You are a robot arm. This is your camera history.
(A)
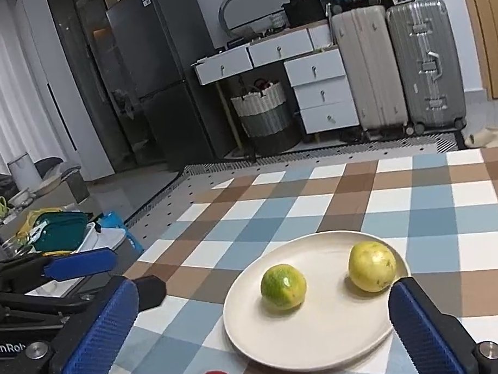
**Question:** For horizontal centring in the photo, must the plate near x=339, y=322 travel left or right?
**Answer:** left

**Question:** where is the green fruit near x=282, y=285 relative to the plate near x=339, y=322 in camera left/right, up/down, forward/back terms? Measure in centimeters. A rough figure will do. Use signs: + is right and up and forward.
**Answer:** [-6, 4, 1]

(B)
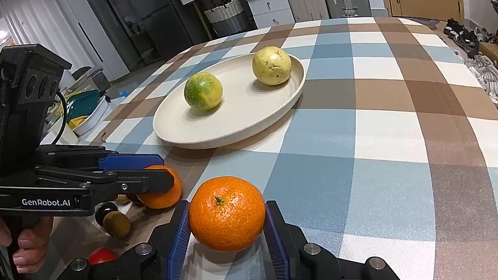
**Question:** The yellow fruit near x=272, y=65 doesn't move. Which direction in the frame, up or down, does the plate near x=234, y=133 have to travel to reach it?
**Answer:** up

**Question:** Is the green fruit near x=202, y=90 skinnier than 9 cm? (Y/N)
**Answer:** Y.

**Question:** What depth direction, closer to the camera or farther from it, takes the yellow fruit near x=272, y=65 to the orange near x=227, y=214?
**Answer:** closer

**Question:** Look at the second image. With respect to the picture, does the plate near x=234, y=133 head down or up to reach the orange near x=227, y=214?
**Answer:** down

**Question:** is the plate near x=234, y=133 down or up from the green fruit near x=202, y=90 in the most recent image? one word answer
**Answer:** down

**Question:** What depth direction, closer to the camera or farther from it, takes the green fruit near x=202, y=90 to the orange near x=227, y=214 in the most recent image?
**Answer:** closer

